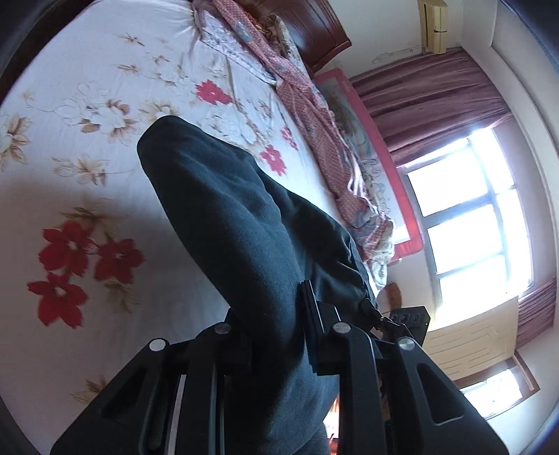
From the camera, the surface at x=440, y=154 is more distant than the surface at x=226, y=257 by 1576 mm.
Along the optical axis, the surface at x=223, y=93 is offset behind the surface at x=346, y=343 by 362 mm.
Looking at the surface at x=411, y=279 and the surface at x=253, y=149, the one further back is the surface at x=411, y=279.
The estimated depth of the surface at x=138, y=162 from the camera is 209 mm.
